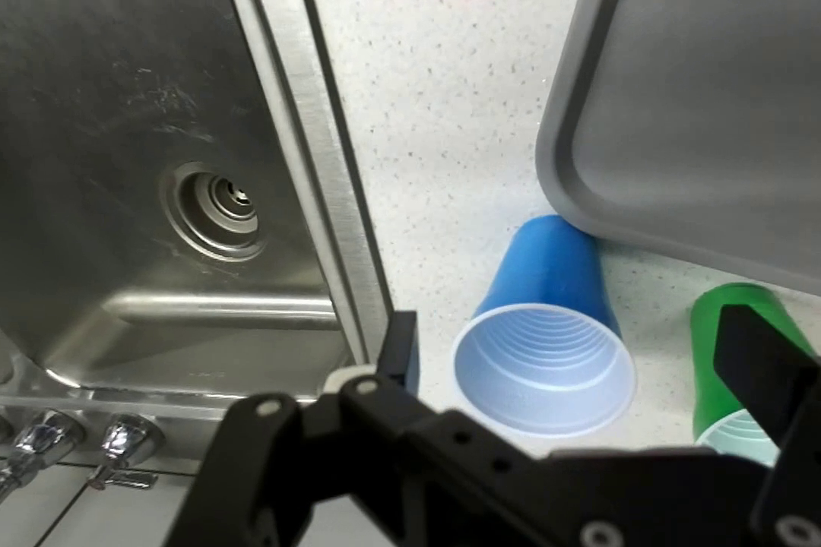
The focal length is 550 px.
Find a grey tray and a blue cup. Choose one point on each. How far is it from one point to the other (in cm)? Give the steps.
Grey tray: pixel (740, 145), depth ≈ 30.7 cm
Blue cup: pixel (544, 365), depth ≈ 32.6 cm
Gap in the image plane ≈ 16.4 cm
Depth gap = 32.6 − 30.7 = 1.9 cm
Total distance = √(gap in the image plane² + depth gap²) = √(16.4² + 1.9²) = 16.5 cm
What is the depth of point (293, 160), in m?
0.369
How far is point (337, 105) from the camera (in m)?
0.338
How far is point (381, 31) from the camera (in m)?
0.309
